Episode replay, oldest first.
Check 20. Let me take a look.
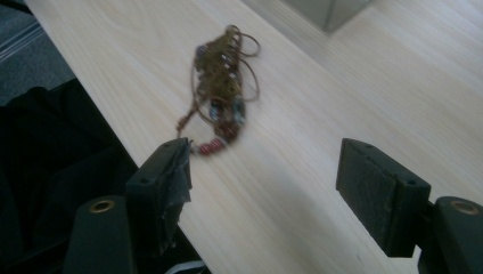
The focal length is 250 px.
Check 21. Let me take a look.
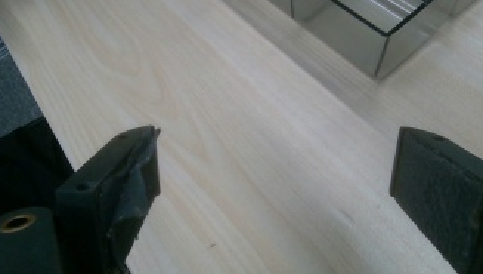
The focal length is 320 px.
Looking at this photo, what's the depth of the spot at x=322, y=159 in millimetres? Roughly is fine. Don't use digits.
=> One hundred sixty-three millimetres
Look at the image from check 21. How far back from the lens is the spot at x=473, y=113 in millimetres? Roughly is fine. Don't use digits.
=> One hundred sixty millimetres
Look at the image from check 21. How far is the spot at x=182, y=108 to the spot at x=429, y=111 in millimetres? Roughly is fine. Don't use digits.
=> One hundred thirty-four millimetres
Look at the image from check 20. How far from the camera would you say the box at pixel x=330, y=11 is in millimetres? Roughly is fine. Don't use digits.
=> One hundred fifty-three millimetres
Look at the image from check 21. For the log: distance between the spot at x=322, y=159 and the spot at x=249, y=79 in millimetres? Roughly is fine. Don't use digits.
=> Sixty-four millimetres
